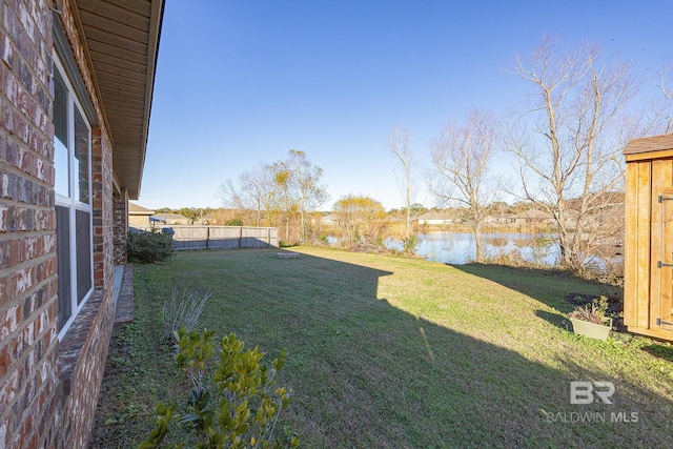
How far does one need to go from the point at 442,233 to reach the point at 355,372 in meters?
17.9

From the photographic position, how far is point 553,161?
35.1 ft

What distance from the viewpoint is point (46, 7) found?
120cm

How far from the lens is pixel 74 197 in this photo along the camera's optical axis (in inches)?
89.7

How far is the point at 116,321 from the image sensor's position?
3.93 meters

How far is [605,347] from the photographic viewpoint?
400 cm

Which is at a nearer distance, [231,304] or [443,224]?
[231,304]

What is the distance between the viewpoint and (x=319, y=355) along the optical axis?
11.6 ft

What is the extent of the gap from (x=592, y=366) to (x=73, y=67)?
533 centimetres

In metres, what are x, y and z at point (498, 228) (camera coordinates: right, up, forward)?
(6.97, -0.18, 13.53)

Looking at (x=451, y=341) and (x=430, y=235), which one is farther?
(x=430, y=235)

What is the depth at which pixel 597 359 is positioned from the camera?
12.0 ft

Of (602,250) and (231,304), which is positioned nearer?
(231,304)

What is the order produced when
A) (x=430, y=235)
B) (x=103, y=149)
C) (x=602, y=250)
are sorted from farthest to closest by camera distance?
1. (x=430, y=235)
2. (x=602, y=250)
3. (x=103, y=149)

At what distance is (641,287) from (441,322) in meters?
2.45

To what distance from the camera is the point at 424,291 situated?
7.07 meters

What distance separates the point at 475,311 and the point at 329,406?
3878 mm

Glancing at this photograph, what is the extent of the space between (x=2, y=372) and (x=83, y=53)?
2.21 meters

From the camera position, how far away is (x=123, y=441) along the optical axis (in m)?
2.01

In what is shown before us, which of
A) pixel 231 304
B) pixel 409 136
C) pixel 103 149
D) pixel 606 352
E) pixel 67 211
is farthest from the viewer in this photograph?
pixel 409 136

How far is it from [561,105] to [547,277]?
5.80 meters

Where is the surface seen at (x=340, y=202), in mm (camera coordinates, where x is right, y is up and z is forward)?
(237, 1422, 20312)

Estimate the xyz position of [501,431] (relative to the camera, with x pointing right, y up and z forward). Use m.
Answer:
(1.23, -1.55, 2.36)
